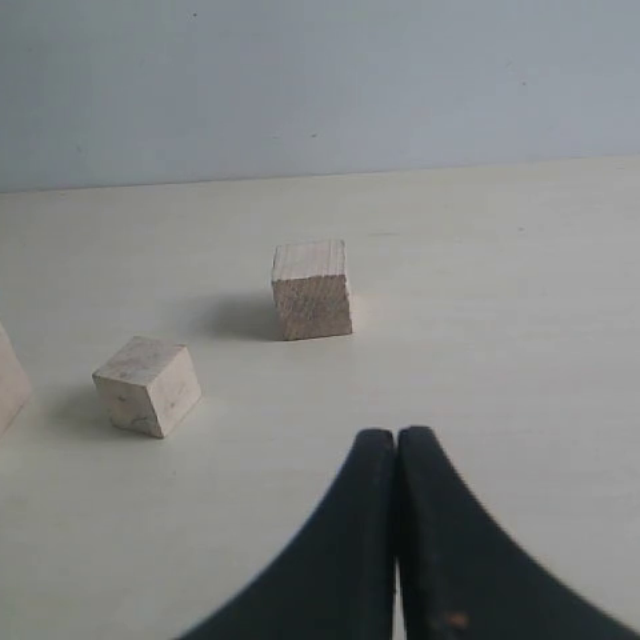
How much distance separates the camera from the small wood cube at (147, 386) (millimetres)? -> 363 mm
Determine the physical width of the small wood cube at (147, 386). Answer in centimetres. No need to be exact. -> 6 cm
